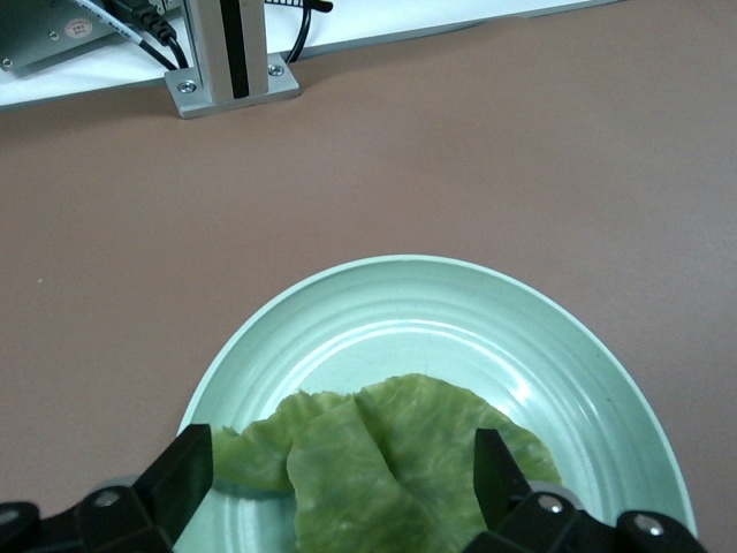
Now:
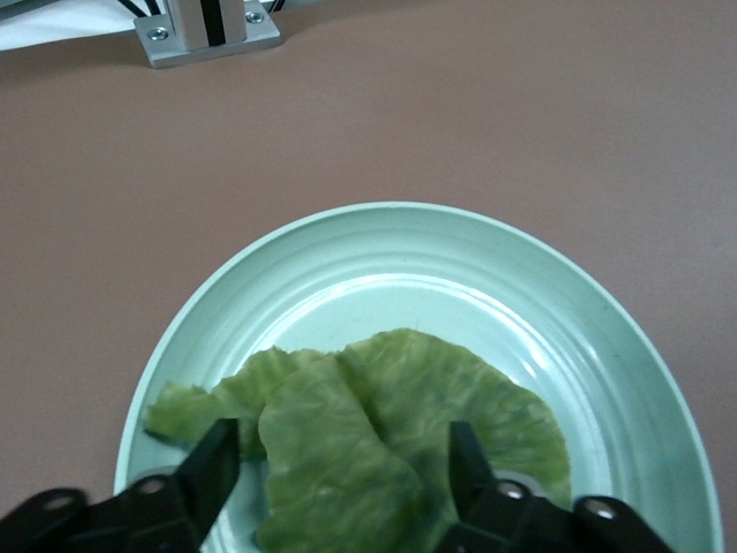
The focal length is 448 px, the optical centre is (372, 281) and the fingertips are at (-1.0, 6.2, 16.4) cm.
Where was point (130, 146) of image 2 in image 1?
[162, 195]
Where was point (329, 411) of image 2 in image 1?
[350, 452]
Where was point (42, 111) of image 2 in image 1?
[82, 160]
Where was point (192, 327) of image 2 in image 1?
[225, 372]
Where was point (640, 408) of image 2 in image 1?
[630, 450]
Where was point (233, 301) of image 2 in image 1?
[261, 347]
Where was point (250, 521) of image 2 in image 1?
[277, 552]
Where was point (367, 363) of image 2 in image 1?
[381, 405]
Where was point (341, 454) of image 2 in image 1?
[360, 492]
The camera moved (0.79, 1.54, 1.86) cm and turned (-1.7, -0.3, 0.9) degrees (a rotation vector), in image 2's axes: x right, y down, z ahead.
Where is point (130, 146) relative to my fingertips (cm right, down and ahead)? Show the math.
Same point in image 1: (162, 195)
Lens distortion: small
With the camera's turn undone = (162, 195) rotated by (1.7, 0.3, -0.9) degrees = (162, 185)
Disparity in y = 185 - 146 = 39 px
Pixels from centre = 185 - 281 = -96 px
Depth = (focal length × move down - pixels from centre × move ahead) / disparity = (448 × 1.54 - (-96) × 1.86) / 39 = (689.92 - (-178.56)) / 39 = 868.48 / 39 = 22.3 cm
Right of the camera ≈ -12.2 cm
Down from the camera ≈ -6.8 cm
Offset = (right, down, depth) - fingertips = (-12.2, -6.8, 22.3) - (-1.0, 6.2, 16.4) = (-11.2, -13.0, 5.9) cm
Would the fingertips close on that exact spot? no
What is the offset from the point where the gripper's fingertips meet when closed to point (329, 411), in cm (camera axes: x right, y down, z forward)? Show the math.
Same point in image 1: (350, 452)
Lens distortion: small
With the camera's turn undone = (350, 452) rotated by (1.7, 0.3, -0.9) degrees = (355, 437)
Disparity in x = 355 - 329 = 26 px
Pixels from centre = 355 - 372 = -17 px
Depth = (focal length × move right - pixels from centre × move ahead) / disparity = (448 × 0.79 - (-17) × 1.86) / 26 = (353.92 - (-31.62)) / 26 = 385.54 / 26 = 14.8 cm
Right of the camera = (x - centre x) × depth / focal length = (329 - 372) × 14.8 / 448 = -1.4 cm
Down from the camera = (y - centre y) × depth / focal length = (411 - 281) × 14.8 / 448 = 4.3 cm
Offset = (right, down, depth) - fingertips = (-1.4, 4.3, 14.8) - (-1.0, 6.2, 16.4) = (-0.4, -1.9, -1.6) cm
Would the fingertips close on that exact spot? no
